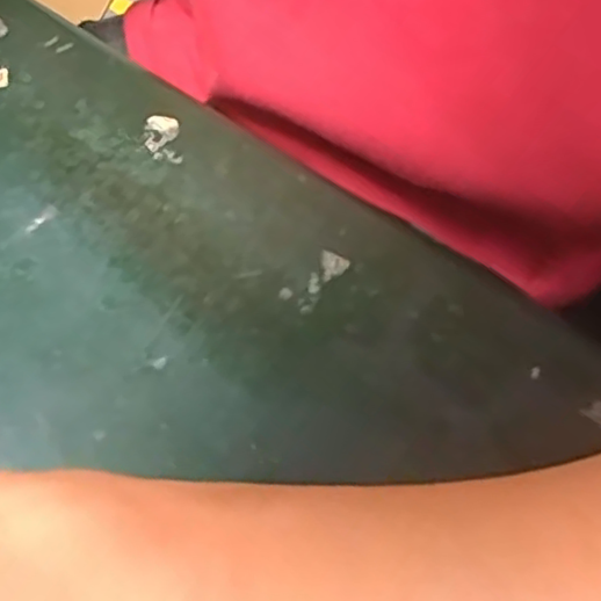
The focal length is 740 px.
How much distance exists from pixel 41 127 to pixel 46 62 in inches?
1.52

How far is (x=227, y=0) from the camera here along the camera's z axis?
315mm

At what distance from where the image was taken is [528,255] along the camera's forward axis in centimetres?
32.7

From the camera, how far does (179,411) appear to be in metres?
0.237

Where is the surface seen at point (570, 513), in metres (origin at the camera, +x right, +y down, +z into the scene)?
(0.055, 0.043, 0.187)

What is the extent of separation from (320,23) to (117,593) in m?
0.225

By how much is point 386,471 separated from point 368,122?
0.138m

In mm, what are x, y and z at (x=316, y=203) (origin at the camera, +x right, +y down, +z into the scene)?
(5, -37, 284)

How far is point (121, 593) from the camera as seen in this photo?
15.0 centimetres

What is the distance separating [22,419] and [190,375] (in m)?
0.054

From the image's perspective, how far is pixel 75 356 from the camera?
0.775 feet

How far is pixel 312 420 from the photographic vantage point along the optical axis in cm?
24.1

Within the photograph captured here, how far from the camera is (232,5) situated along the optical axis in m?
0.315

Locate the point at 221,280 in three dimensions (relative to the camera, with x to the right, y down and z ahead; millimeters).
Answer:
(-29, -8, 260)

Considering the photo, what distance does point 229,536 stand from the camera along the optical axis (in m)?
0.164

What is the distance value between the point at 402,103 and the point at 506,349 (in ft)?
0.316

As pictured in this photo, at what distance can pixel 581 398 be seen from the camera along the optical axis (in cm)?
26.7
